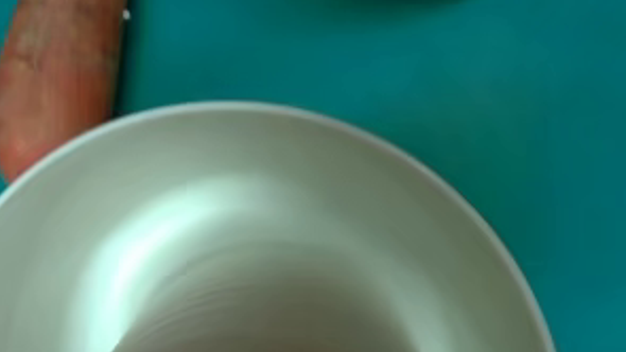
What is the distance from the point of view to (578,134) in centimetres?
16.8

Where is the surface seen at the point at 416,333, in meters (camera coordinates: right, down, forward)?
(0.019, 0.029, 0.130)

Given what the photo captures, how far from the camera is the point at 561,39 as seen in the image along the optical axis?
6.67 inches

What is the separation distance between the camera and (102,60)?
15.2 centimetres

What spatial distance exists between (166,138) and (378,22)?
0.232 ft

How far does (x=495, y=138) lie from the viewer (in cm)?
16.9

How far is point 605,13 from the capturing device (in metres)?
0.169

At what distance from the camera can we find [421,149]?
169 mm

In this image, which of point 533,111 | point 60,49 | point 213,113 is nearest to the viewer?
point 213,113

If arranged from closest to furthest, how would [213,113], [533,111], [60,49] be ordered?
1. [213,113]
2. [60,49]
3. [533,111]

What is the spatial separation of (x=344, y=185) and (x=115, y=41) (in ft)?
0.224

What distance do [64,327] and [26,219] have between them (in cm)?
2.8

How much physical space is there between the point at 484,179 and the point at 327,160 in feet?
0.193

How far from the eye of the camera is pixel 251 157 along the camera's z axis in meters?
0.127

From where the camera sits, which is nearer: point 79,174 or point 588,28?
point 79,174

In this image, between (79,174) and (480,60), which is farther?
(480,60)

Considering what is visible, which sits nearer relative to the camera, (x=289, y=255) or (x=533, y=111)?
(x=289, y=255)

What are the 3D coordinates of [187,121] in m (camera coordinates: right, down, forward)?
(-0.022, -0.010, 0.122)

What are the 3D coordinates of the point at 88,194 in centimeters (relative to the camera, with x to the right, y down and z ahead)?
(-4.3, 0.3, 12.9)

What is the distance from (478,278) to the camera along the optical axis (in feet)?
0.408

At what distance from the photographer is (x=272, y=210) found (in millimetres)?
129

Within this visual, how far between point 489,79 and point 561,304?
0.183 feet

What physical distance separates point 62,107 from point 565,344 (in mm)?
128
